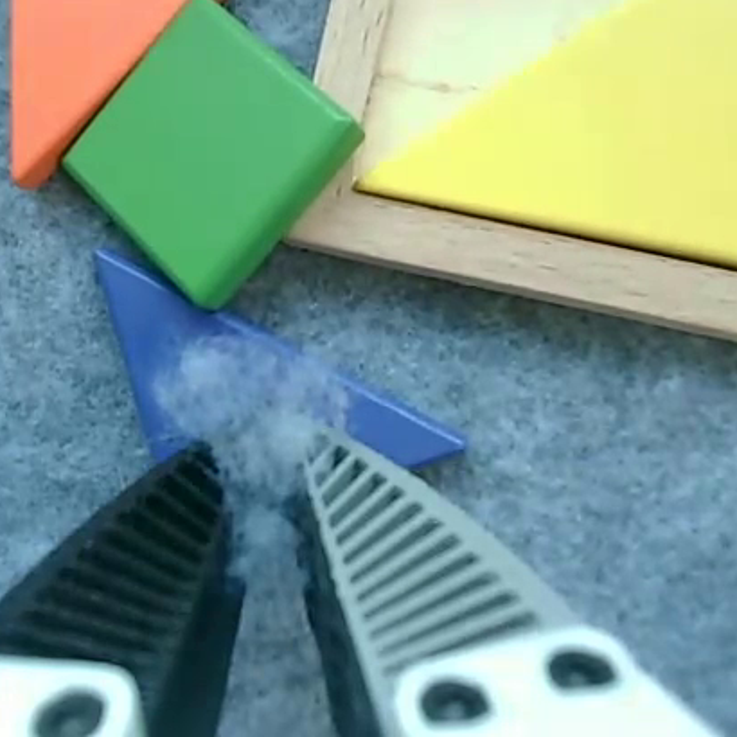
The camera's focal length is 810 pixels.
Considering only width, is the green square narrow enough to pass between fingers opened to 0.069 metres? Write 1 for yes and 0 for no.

1

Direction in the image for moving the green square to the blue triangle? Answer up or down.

Down

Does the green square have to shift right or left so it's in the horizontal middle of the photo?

Right

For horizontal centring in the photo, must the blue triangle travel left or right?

Right

